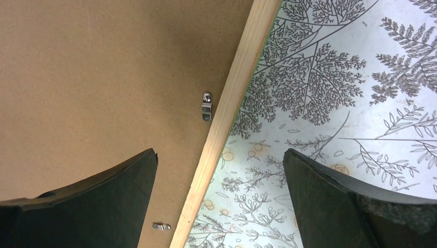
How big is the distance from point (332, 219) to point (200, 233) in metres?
0.211

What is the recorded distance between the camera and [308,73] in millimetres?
158

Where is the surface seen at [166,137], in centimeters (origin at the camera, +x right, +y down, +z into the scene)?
(-5.0, 1.0, 20.3)

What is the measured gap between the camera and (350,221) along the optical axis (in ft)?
0.235

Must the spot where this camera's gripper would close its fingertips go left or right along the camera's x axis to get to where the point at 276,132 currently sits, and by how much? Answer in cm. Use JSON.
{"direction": "right", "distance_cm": 4.7}

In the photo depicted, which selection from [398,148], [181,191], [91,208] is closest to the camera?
[91,208]

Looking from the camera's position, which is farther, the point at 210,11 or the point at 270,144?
the point at 270,144

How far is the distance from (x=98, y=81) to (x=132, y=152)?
2.92 inches

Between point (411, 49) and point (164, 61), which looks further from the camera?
point (164, 61)

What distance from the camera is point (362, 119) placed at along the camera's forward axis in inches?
6.29

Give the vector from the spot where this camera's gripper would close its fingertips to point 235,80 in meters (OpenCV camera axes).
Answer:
(0.012, -0.052, 0.016)

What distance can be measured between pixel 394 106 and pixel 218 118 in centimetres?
12.5

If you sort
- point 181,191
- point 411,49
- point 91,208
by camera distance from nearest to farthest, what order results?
point 91,208 → point 411,49 → point 181,191

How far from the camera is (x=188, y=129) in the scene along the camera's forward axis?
0.632ft

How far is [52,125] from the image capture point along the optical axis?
0.786ft

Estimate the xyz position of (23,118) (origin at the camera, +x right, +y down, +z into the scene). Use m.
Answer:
(-0.223, -0.010, 0.249)

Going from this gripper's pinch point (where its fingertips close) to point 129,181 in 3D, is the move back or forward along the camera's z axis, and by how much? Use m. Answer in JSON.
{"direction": "back", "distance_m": 0.043}

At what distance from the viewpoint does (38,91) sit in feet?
0.737

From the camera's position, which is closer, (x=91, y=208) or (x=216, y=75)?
(x=91, y=208)

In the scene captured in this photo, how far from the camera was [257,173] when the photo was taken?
0.670ft

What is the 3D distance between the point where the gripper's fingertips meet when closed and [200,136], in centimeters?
4.6

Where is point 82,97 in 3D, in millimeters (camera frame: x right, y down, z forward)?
(-132, -28, 211)

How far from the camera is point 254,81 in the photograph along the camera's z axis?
0.560 ft

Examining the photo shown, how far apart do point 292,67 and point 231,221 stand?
170 millimetres

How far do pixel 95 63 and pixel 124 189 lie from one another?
139mm

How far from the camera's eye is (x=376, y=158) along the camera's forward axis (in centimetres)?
16.8

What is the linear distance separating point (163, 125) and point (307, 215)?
0.447 ft
